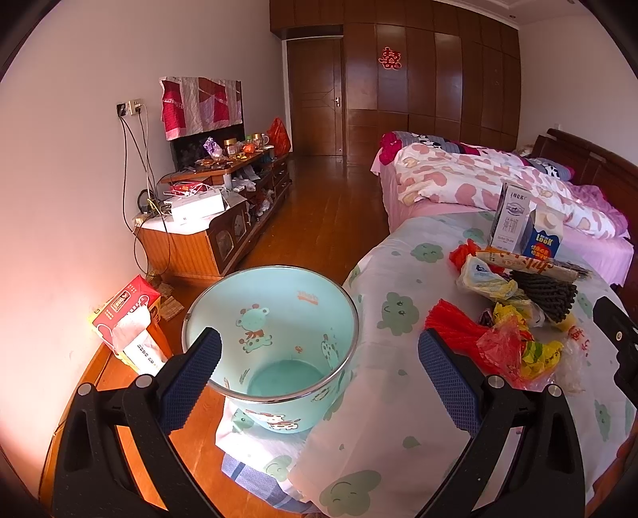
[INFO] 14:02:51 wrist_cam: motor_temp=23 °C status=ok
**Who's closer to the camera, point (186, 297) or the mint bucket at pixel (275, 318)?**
The mint bucket at pixel (275, 318)

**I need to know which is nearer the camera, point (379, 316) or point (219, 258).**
Point (379, 316)

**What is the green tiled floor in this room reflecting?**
The floor isn't green tile; it is a shiny reddish-brown wood-look floor, and it reflects light from the room.

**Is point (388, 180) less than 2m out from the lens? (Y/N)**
Y

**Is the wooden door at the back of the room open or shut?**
The wooden door at the back is shut.

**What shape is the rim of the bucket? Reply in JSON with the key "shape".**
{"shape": "round"}

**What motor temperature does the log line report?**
The log line reports a motor temperature of 23 °C.

